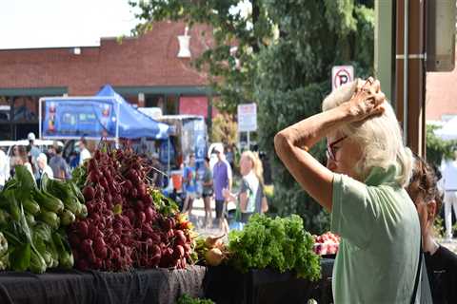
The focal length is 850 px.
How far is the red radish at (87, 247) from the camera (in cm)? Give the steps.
Edge pixels: (87, 238), (87, 253)
Physical size ~ 7.5 cm
Size in pixels = 253 - 238 = 15 px
Depth = focal length * physical size / size in pixels = 850 * 7.5 / 15 = 425.0 cm
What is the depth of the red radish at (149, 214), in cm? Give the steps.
Edge pixels: (149, 206), (151, 221)
Physical size ~ 8.4 cm
Size in pixels = sqrt((151 - 149)**2 + (221 - 206)**2) = 15 px
Depth = focal length * physical size / size in pixels = 850 * 8.4 / 15 = 476.0 cm
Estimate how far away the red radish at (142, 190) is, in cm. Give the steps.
Edge pixels: (140, 181), (142, 198)
Physical size ~ 9.7 cm
Size in pixels = sqrt((142 - 140)**2 + (198 - 181)**2) = 17 px
Depth = focal length * physical size / size in pixels = 850 * 9.7 / 17 = 485.0 cm
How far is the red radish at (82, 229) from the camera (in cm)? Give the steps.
Edge pixels: (82, 220), (82, 236)
Physical size ~ 8.3 cm
Size in pixels = 236 - 220 = 16 px
Depth = focal length * physical size / size in pixels = 850 * 8.3 / 16 = 440.9 cm
